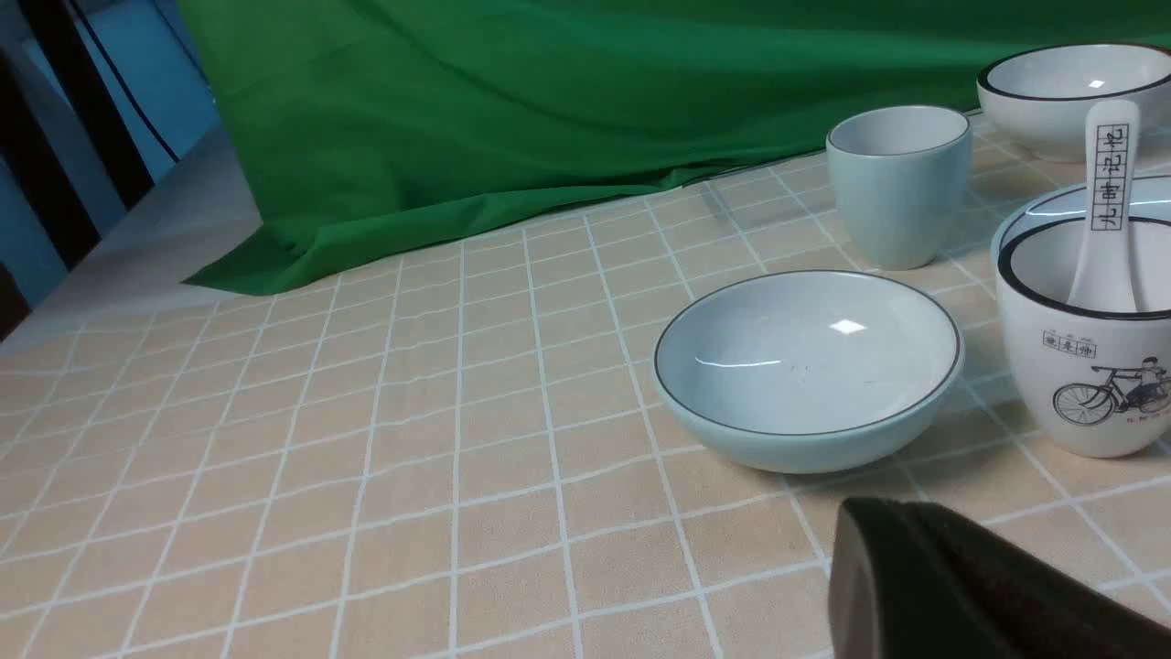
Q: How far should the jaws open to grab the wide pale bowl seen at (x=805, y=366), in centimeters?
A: about 12.0cm
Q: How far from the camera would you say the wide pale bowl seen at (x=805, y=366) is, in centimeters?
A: about 40.1cm
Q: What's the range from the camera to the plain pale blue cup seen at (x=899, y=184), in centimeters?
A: about 42.6cm
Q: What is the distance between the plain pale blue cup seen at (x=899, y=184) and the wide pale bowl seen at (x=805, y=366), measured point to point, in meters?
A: about 0.111m
